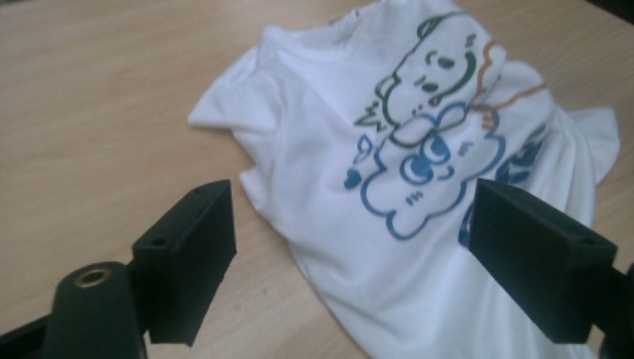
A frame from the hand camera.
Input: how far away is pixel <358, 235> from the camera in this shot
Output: 21.1 centimetres
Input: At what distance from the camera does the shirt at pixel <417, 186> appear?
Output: 22.1 centimetres
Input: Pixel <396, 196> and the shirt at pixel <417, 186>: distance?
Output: 1.6 centimetres
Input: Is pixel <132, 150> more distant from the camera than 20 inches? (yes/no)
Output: no
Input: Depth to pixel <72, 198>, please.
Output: 22.0 centimetres
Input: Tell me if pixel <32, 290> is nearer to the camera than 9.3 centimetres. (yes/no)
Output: no
